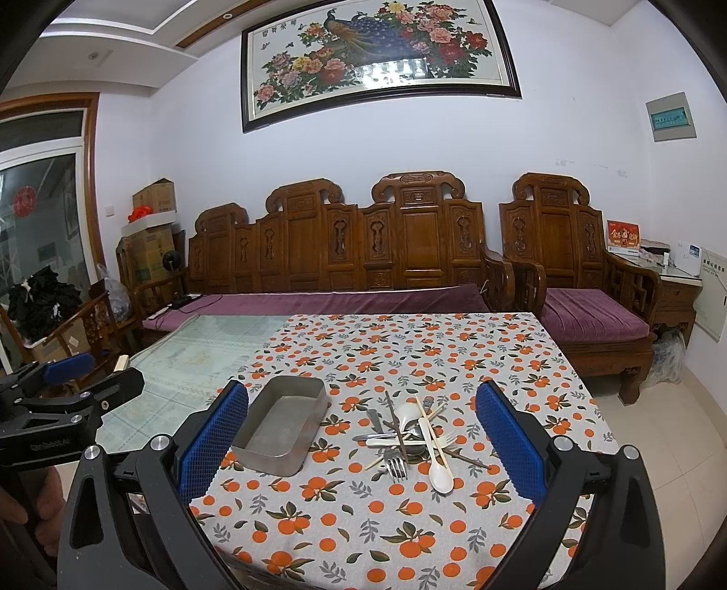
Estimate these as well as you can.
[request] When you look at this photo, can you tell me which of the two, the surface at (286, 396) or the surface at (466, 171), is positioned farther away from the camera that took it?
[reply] surface at (466, 171)
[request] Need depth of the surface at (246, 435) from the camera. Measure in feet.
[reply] 1.4
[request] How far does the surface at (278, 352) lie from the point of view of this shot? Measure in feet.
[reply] 2.5
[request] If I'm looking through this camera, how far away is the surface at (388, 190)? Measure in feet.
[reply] 5.0
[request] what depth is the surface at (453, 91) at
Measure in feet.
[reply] 4.1
